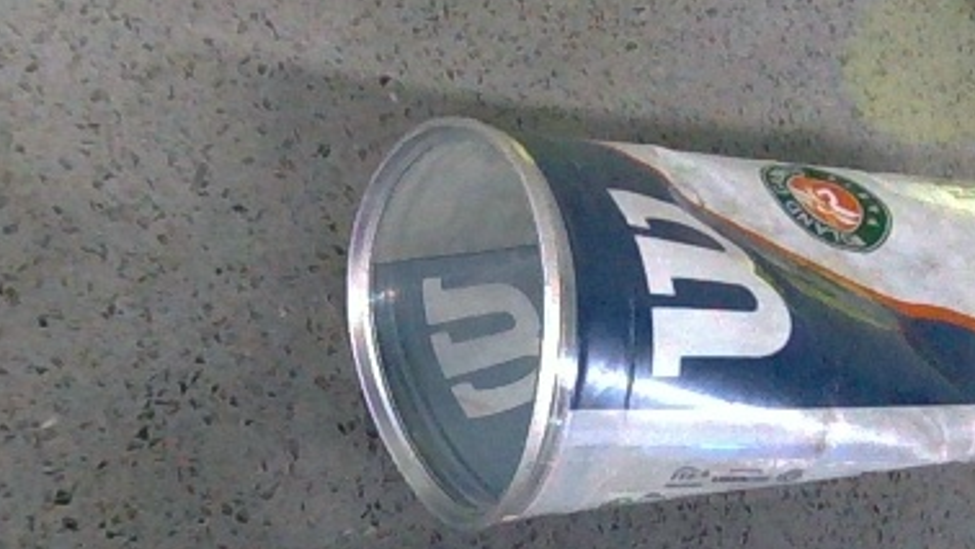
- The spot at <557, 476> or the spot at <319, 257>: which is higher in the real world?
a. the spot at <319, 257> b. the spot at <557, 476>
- b
